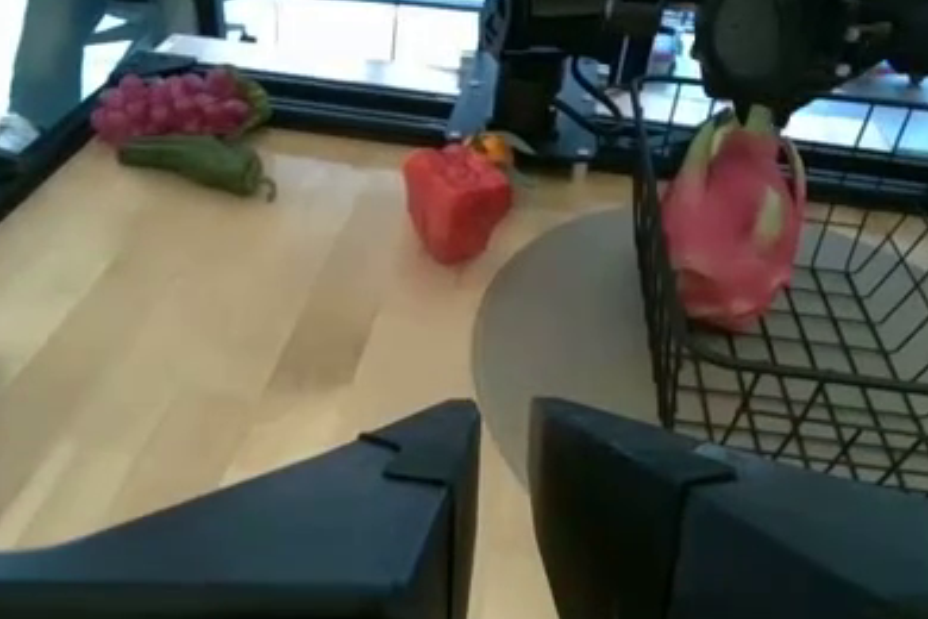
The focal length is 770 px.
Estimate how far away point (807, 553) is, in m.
0.04
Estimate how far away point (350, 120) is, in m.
0.70
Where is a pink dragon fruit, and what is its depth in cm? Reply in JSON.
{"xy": [731, 224], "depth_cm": 45.2}
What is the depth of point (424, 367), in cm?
47.1
